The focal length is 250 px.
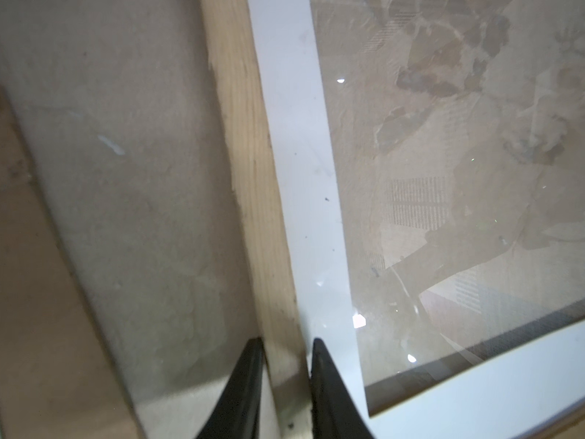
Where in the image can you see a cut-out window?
(309, 190)

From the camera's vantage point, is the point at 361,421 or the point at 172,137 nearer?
the point at 361,421

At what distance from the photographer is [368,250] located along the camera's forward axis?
0.115 m

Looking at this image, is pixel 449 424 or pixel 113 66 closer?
pixel 113 66

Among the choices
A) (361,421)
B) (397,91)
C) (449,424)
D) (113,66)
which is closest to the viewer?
(361,421)

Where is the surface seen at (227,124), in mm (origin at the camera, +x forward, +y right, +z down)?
(79, -21, -29)

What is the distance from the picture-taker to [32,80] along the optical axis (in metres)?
0.076

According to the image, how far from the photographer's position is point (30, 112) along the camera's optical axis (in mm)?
77

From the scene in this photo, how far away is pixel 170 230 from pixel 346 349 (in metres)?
0.092

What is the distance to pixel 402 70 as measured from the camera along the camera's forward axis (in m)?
0.110

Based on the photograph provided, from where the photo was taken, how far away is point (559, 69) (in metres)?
0.134

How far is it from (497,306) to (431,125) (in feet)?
0.331

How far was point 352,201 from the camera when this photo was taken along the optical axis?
0.362 ft

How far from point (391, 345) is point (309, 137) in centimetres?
10.2

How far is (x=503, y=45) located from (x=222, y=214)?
15.8 cm

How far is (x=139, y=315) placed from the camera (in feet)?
0.303

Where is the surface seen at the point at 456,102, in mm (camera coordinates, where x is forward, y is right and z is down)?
(119, 80, -53)

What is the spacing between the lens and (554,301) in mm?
151
